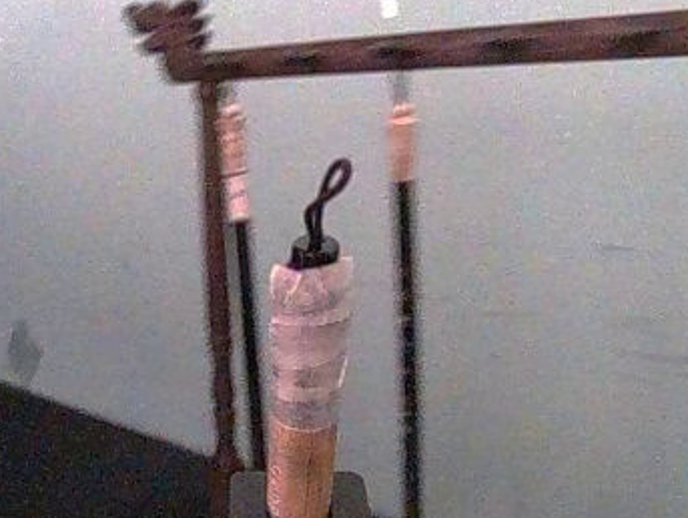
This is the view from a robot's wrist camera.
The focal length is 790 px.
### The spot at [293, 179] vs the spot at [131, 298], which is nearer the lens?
the spot at [293, 179]

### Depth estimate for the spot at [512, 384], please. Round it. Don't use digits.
fifty-one centimetres

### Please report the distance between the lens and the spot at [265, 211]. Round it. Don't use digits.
fifty-eight centimetres

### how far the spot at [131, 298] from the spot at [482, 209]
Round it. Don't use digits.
thirty-five centimetres

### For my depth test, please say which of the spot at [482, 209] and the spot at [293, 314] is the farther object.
the spot at [482, 209]

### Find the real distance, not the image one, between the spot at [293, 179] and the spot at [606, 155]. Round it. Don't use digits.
twenty-one centimetres

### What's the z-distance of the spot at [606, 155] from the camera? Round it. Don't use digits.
forty-four centimetres

